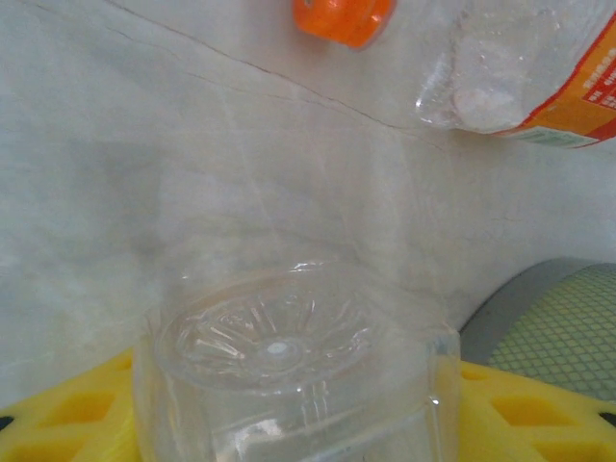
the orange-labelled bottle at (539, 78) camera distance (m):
0.103
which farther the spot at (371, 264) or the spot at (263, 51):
spot at (371, 264)
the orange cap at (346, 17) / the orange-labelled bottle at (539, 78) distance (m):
0.056
